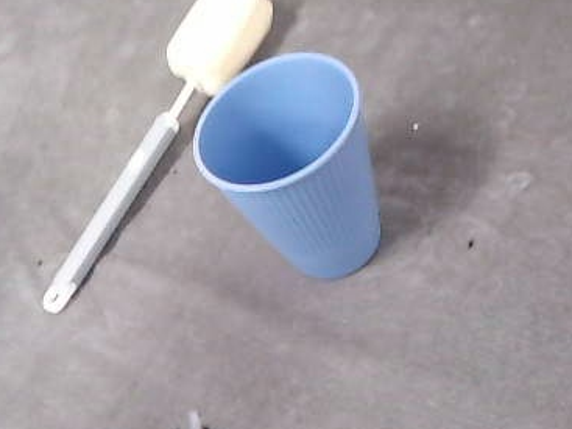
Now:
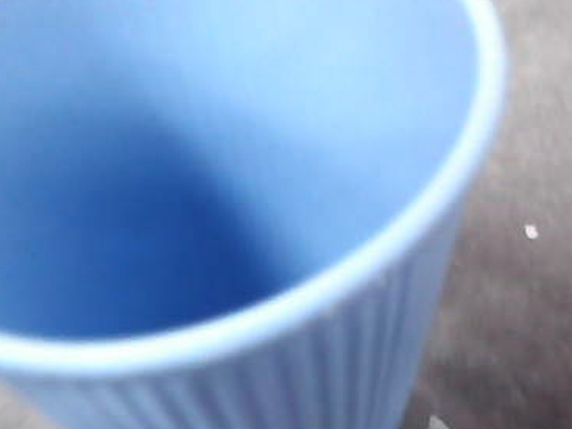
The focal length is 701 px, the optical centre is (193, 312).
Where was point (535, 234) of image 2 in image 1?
[417, 127]
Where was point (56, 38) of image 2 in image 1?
[230, 112]
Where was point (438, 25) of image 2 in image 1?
[342, 78]
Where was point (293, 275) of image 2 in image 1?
[323, 169]
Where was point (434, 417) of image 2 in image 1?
[394, 208]
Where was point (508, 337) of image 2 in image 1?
[416, 170]
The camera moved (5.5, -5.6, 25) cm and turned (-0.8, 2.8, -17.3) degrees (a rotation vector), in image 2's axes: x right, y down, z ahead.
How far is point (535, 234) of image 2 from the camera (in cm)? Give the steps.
In image 1: (417, 127)
Lens distortion: small
Without the rotation = (417, 127) rotated by (0.8, -2.8, 17.3) degrees = (426, 189)
Disparity in x = 426 - 535 = -109 px
Pixels from centre = 426 - 193 = 233 px
Depth = (focal length * move right - pixels from centre * move ahead) / disparity = (701 * 5.5 - 233 * 25) / (-109) = (3855.5 - 5825) / (-109) = -1969.5 / (-109) = 18.1 cm
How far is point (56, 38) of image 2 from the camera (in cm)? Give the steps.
In image 1: (230, 112)
Lens distortion: small
Without the rotation = (230, 112) rotated by (0.8, -2.8, 17.3) degrees = (256, 117)
Disparity in x = 256 - 56 = 200 px
Pixels from centre = 256 - 193 = 63 px
Depth = (focal length * move right - pixels from centre * move ahead) / disparity = (701 * 5.5 - 63 * 25) / 200 = (3855.5 - 1575) / 200 = 2280.5 / 200 = 11.4 cm
